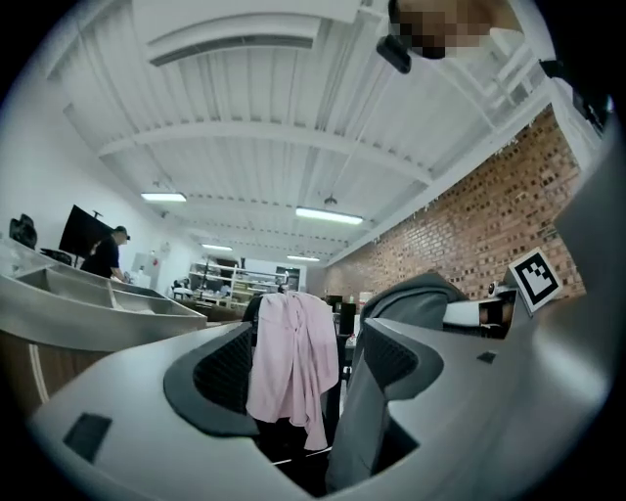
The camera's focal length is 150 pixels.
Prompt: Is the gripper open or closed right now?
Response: It looks open.

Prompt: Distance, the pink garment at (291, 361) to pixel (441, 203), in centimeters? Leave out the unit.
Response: 235

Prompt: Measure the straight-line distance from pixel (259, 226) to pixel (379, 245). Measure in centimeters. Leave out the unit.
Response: 317

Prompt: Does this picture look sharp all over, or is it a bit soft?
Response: The picture is a bit soft, especially in the background, where the fine details are blurred.

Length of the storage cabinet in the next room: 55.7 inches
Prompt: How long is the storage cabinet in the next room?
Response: The storage cabinet in the next room is 55.7 inches long.

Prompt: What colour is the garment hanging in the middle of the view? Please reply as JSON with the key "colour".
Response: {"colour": "pink"}

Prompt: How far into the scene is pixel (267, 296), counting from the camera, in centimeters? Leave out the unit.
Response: 50

